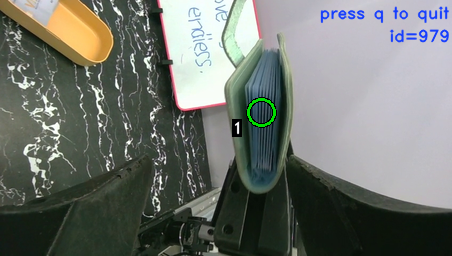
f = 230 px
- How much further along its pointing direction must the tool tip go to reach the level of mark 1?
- 0.6 centimeters
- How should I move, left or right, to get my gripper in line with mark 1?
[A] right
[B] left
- [A] right
